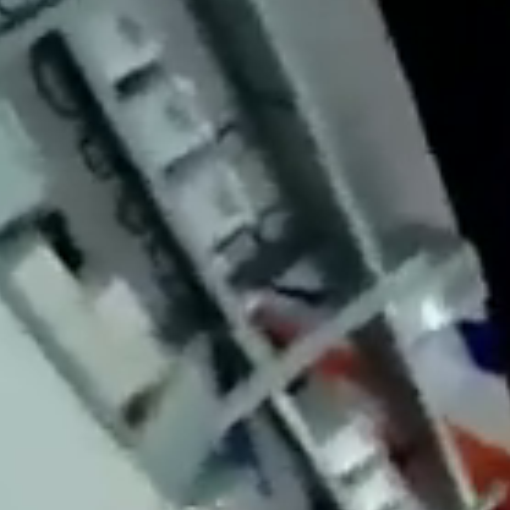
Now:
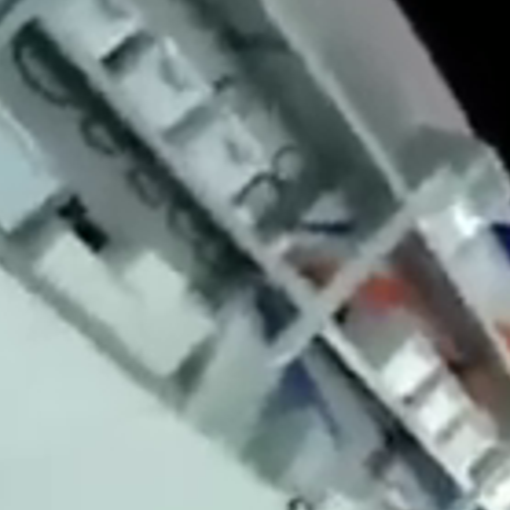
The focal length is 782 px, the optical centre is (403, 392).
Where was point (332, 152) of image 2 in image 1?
[317, 220]
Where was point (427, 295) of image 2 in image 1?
[382, 378]
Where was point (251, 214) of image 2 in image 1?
[228, 265]
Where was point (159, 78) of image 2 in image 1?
[165, 113]
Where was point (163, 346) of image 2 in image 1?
[117, 380]
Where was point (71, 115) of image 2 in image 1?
[73, 129]
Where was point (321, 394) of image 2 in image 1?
[260, 456]
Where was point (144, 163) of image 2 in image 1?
[135, 193]
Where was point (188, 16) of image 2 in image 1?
[208, 60]
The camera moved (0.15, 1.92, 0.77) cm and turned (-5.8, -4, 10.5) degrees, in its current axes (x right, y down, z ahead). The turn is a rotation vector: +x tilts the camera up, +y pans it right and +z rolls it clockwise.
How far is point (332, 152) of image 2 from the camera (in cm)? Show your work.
Same point in image 1: (317, 220)
Lens distortion: too large to triangulate
Estimated depth ≈ 333.3 cm
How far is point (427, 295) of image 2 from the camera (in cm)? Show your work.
Same point in image 1: (382, 378)
Lens distortion: small
Corrected for the turn = (382, 378) rotated by (5.8, 4, -10.5) degrees = (427, 298)
Disparity in y = 298 − 295 = 3 px, too small to triangulate
Estimated depth ≈ 385.8 cm
